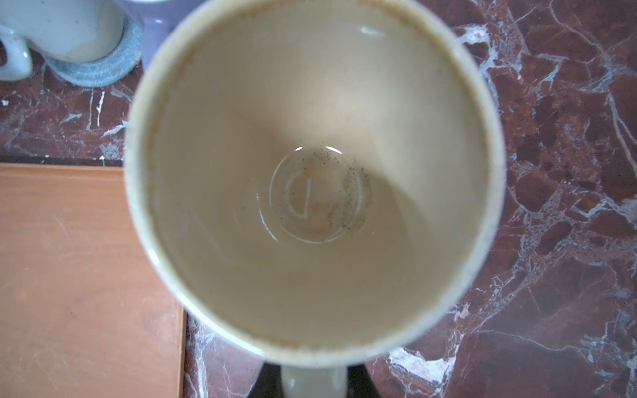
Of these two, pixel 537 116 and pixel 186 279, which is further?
pixel 537 116

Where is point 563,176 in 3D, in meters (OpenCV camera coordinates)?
(0.236, -0.021, 0.209)

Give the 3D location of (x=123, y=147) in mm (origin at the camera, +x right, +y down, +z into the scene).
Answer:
(-176, -47, 213)

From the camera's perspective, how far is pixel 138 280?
8.08 inches

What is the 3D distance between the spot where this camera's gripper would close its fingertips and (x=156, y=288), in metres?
0.179

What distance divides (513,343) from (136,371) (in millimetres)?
341

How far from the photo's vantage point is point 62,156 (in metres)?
0.214

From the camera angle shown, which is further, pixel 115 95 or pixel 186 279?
pixel 115 95

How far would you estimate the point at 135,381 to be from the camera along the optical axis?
7.93 inches

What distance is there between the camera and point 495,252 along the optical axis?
0.678ft

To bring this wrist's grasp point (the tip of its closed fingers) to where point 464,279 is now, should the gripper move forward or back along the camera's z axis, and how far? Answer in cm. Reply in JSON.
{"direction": "back", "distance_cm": 4.4}

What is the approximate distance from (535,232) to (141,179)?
11.56 inches

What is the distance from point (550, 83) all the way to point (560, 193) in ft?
0.320

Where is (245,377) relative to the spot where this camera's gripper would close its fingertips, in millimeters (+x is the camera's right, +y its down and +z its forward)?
(-57, 101, 110)

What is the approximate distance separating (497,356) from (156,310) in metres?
0.312

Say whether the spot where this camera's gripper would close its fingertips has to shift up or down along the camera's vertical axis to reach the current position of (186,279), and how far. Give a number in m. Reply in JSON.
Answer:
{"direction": "up", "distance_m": 0.034}

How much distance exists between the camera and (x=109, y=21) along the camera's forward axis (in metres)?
0.189

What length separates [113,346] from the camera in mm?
203

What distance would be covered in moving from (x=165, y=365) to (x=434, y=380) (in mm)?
242

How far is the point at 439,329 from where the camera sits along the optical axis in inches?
8.05

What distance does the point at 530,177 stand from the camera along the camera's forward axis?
209 millimetres

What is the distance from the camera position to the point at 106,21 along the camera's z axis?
18.6cm

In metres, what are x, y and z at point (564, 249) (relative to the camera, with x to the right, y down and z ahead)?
(0.234, 0.042, 0.206)

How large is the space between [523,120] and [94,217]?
0.409m
